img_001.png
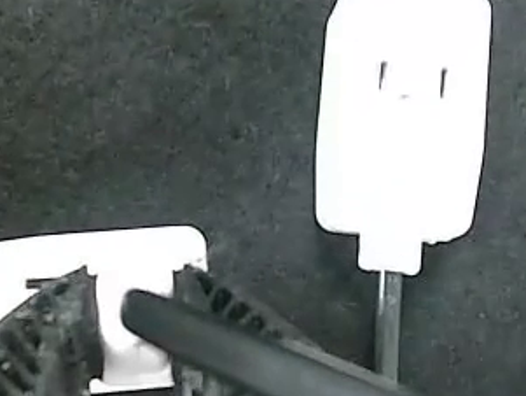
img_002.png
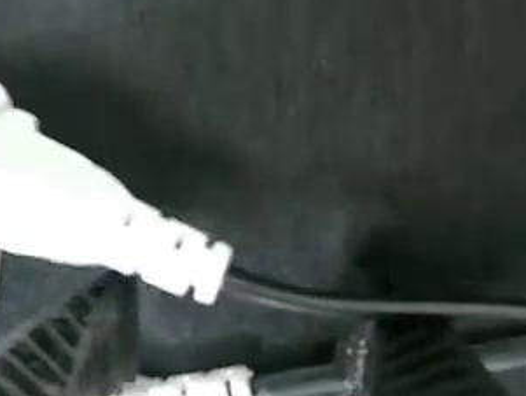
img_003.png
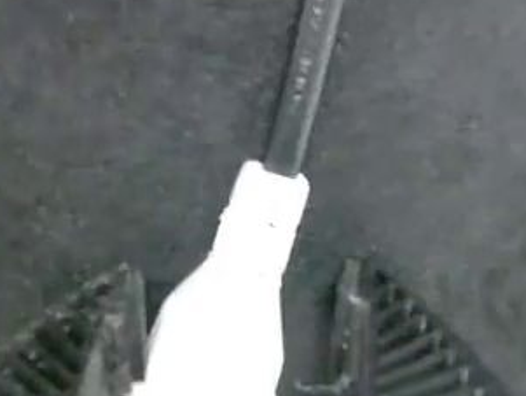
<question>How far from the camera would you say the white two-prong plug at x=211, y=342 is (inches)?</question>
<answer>5 in</answer>
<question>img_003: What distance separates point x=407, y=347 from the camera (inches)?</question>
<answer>4 in</answer>
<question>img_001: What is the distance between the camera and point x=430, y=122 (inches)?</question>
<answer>6 in</answer>
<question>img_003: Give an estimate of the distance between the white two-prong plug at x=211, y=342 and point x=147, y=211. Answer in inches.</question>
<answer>1 in</answer>
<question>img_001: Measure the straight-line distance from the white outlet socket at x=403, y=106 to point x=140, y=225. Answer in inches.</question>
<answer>2 in</answer>
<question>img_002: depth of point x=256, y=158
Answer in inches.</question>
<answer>4 in</answer>
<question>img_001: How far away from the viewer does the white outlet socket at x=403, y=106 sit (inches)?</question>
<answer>6 in</answer>
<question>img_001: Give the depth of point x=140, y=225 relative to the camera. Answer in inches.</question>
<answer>6 in</answer>
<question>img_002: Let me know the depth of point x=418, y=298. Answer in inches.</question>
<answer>5 in</answer>
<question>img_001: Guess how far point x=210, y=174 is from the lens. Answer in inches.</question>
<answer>7 in</answer>
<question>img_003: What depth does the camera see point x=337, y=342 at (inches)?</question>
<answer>5 in</answer>
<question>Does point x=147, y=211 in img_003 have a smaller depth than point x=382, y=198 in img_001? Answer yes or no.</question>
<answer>Yes</answer>
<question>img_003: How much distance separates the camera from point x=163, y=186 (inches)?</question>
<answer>5 in</answer>
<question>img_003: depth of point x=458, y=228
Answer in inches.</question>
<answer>5 in</answer>
